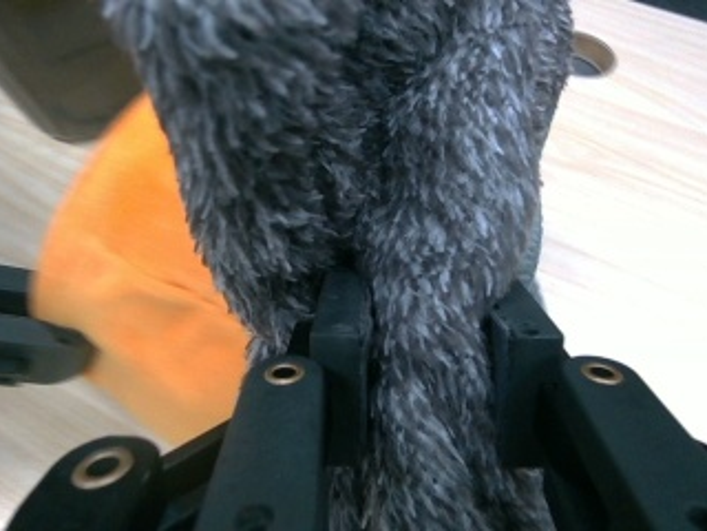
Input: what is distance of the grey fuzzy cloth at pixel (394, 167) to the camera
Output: About 8.3 cm.
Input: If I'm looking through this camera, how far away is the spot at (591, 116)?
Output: About 28.0 cm.
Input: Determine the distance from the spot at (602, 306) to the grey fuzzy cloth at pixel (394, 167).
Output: About 17.3 cm.
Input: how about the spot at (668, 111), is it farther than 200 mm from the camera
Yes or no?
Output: Yes.
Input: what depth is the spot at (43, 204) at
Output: About 24.3 cm.
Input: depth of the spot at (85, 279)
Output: About 13.4 cm.
